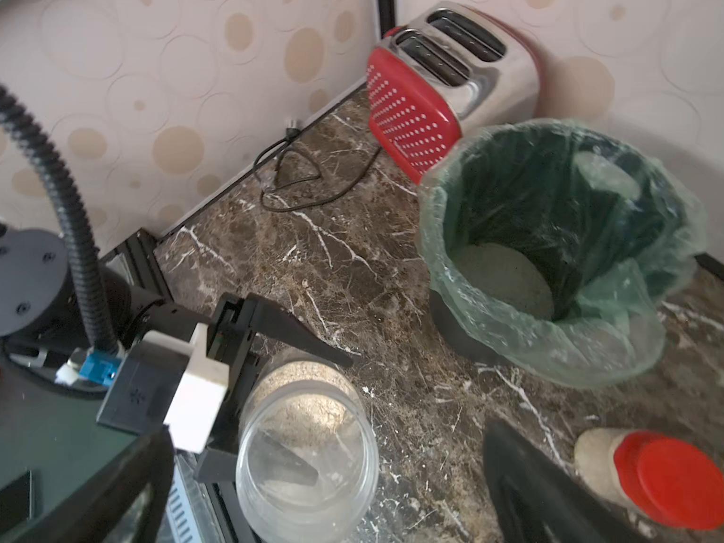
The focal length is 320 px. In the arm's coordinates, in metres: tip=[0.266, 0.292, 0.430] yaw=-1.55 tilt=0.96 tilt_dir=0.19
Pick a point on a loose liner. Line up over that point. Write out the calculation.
Loose liner: pixel (611, 348)
Going straight down, the gripper lands at: (360, 437)
Offset right in the picture ≈ 0.168 m
Offset up in the picture ≈ 0.054 m
Picture right, in the arm's axes = (cos(yaw), sin(yaw)) = (cos(-1.55), sin(-1.55)) = (0.021, -1.000)
Picture up, in the arm's axes = (-sin(yaw), cos(yaw)) = (1.000, 0.021)
Move = offset right × picture right + offset up × picture up = 0.168 × (0.021, -1.000) + 0.054 × (1.000, 0.021) = (0.058, -0.167) m
New position = tip + move = (0.266, 0.292) + (0.058, -0.167) = (0.324, 0.125) m
Distance to move = √(0.058² + (-0.167)²) = 0.177 m
Lined up already (within 0.02 m)? 0.177 ≥ 0.02, so no
